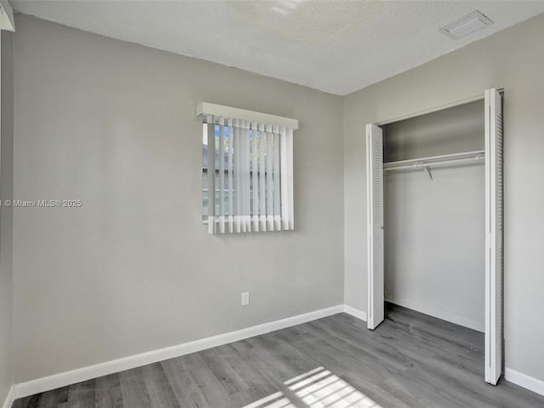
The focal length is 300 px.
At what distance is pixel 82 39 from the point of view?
223cm

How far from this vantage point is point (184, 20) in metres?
2.16

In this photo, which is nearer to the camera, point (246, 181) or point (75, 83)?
point (75, 83)

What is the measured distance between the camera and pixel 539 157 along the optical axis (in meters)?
2.17

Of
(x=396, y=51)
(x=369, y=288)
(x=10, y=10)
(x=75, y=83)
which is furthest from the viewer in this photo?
(x=369, y=288)

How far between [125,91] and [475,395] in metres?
3.37

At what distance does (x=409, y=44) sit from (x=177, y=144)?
2.11 meters

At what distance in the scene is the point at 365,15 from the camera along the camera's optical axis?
2120 millimetres

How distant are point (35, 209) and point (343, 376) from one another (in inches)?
100

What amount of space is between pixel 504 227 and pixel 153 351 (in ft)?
9.61

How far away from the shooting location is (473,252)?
3224mm

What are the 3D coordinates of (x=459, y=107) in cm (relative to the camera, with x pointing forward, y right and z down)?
(332, 202, -104)

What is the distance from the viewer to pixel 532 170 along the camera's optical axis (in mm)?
2198

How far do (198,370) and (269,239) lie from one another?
4.35 feet

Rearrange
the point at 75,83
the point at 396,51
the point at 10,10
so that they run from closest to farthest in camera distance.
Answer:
the point at 10,10 → the point at 75,83 → the point at 396,51

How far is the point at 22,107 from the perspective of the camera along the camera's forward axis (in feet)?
6.64

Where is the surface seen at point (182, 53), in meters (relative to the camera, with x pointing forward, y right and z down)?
(2.62, -0.78, -1.31)

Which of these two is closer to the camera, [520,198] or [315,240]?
[520,198]

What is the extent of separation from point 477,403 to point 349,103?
9.95ft

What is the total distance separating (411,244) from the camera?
380 cm

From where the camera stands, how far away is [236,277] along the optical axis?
2.91 metres

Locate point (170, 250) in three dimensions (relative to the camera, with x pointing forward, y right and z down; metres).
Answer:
(2.56, -0.87, 0.40)

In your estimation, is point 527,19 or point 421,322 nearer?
point 527,19
